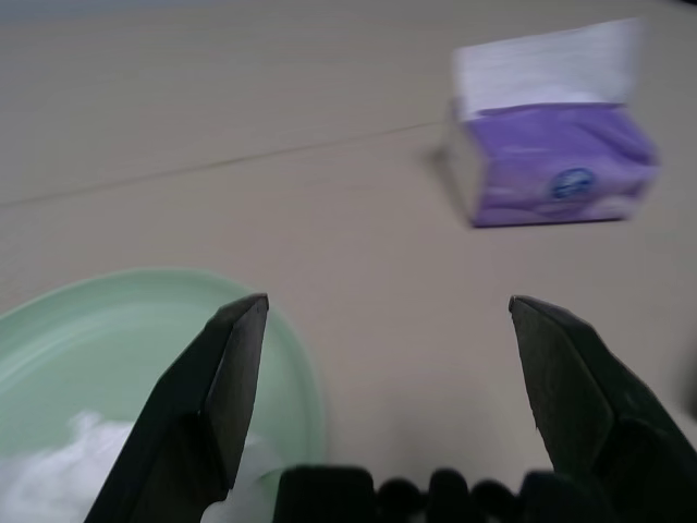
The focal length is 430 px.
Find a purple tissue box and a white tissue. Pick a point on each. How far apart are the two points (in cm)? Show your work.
Purple tissue box: pixel (560, 162), depth ≈ 27.3 cm
White tissue: pixel (577, 65), depth ≈ 28.3 cm
Offset across the image ≈ 7.0 cm
Depth offset = 28.3 − 27.3 = 1.0 cm
Total distance = √(offset across the image² + depth offset²) = √(7.0² + 1.0²) = 7.1 cm
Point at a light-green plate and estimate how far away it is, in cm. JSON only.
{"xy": [90, 345], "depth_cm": 22.1}
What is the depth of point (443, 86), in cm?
48.6
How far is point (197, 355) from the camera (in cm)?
8.8
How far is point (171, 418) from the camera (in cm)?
7.3
